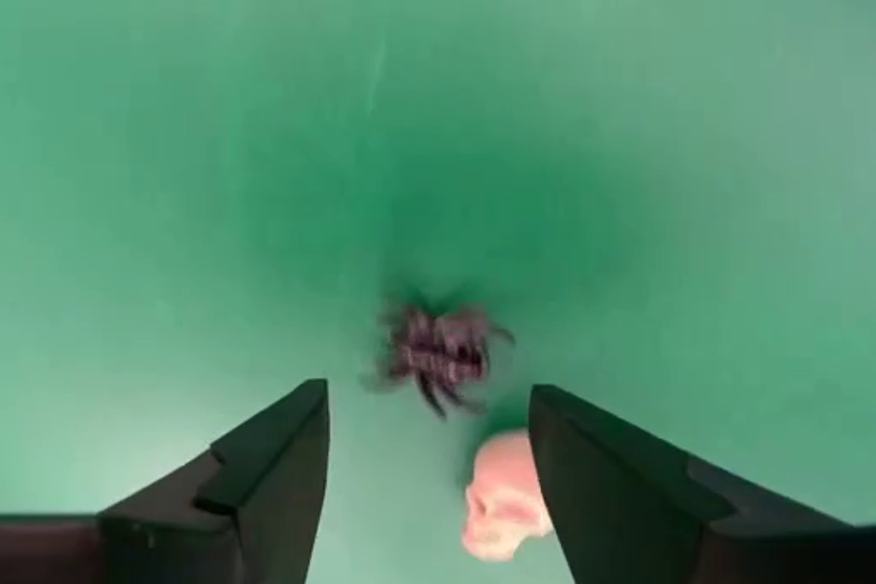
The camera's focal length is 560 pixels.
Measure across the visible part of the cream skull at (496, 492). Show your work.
Actual size: about 2.9 cm
Endpoints: (483, 443), (513, 556)
Size in the image = sqrt((513 - 483)^2 + (556 - 443)^2) = 117 px
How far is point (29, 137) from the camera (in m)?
0.110
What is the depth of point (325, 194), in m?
0.111
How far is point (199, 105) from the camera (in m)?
0.106
